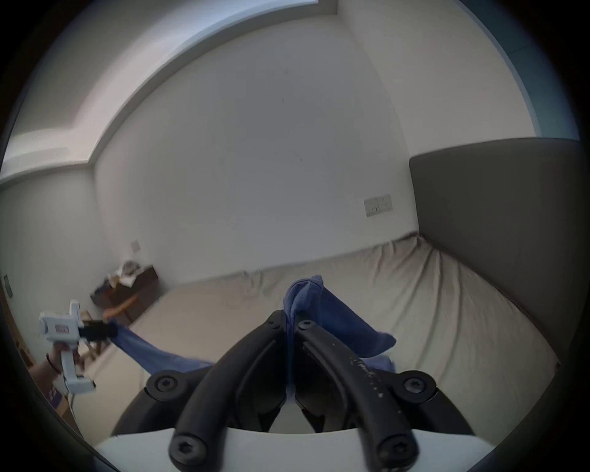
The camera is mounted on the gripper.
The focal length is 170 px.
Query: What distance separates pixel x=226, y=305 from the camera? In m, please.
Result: 0.851 m
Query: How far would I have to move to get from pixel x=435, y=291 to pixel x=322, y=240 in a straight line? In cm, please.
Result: 71.7 cm
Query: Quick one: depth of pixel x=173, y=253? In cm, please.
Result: 128.6 cm
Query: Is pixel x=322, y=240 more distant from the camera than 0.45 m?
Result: Yes
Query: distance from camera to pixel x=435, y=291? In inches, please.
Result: 19.2 in
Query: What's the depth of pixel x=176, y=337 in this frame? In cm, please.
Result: 63.7 cm
